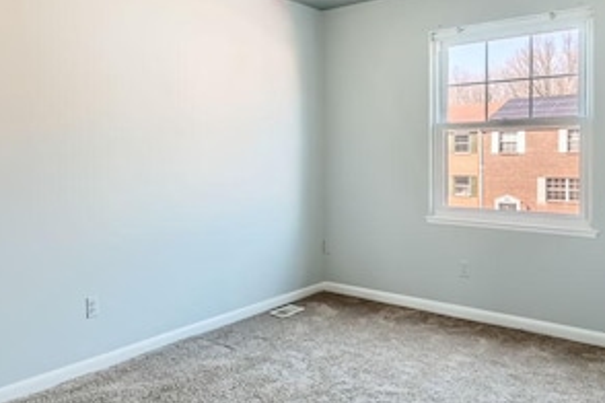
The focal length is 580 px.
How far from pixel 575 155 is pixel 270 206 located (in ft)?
6.75

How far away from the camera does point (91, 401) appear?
2.84 metres

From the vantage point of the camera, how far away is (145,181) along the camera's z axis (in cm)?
350

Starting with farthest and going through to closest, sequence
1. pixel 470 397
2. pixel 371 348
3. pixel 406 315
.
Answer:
pixel 406 315 → pixel 371 348 → pixel 470 397

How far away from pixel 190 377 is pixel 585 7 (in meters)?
3.36

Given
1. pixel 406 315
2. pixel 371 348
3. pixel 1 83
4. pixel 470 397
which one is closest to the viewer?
pixel 1 83

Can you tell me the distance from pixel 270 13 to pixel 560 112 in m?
2.11

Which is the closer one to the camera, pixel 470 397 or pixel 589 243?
pixel 470 397

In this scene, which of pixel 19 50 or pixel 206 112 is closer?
pixel 19 50

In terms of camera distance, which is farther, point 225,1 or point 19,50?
point 225,1

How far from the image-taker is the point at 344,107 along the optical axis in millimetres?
5085

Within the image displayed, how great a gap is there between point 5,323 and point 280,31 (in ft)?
10.00

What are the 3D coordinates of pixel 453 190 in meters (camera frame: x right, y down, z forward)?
(1.08, -0.11, 4.75)

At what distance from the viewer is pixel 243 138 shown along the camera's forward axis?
4329 mm

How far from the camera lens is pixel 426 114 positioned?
4.72 metres

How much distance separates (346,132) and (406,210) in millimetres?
801

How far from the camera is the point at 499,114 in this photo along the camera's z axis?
14.9 feet

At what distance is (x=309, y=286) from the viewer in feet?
17.0

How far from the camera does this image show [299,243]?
5029 mm

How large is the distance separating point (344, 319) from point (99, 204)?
6.83 feet

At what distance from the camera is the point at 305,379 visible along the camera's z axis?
337cm

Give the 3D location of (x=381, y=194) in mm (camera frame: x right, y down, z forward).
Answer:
(590, -80, 4974)

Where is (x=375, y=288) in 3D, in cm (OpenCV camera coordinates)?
(54, 69, 511)
